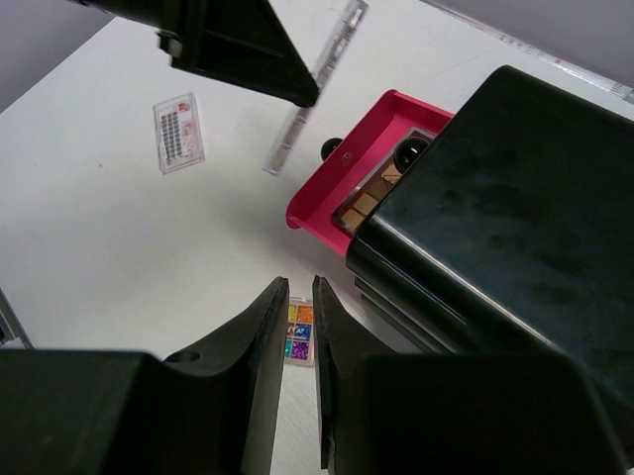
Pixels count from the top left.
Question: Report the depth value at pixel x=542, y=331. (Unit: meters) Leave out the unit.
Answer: 0.208

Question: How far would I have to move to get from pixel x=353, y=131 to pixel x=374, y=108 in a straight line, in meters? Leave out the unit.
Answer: 0.034

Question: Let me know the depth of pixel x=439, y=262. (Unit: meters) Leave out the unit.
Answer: 0.232

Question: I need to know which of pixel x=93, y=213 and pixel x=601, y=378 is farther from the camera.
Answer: pixel x=93, y=213

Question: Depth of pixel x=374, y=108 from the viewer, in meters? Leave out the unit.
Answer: 0.376

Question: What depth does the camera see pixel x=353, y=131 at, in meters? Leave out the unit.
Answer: 0.368

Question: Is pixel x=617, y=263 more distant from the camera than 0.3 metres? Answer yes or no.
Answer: No

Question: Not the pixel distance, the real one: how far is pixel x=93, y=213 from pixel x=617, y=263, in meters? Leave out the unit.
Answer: 0.576

